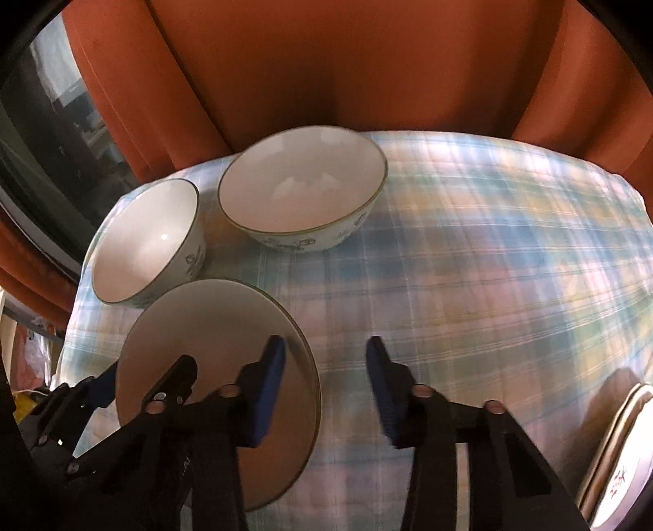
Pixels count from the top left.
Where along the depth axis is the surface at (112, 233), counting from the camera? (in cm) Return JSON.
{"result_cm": 17.5}
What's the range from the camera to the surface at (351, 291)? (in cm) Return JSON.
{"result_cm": 19.1}
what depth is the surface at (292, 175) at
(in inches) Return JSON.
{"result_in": 8.1}
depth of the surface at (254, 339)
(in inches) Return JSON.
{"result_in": 5.0}
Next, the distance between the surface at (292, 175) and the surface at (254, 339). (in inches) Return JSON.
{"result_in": 5.7}
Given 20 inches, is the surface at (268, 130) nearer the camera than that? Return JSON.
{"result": true}
